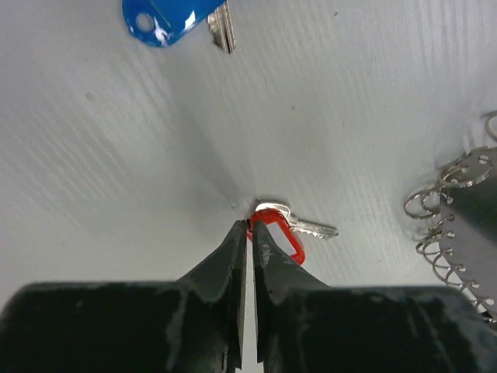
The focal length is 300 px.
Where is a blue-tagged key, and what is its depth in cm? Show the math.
Pixel: (159, 22)
Endpoints: (128, 26), (231, 26)
Size in pixels = 231 - 128 = 103 px
Actual size ≈ 3.7 cm
Depth = focal length × actual size / size in pixels = 300 × 3.7 / 103 = 10.8 cm
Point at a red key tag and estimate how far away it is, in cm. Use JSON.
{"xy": [285, 238], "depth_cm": 16.8}
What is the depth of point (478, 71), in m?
0.132
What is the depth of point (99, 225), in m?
0.152
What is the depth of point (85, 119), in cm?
12.3
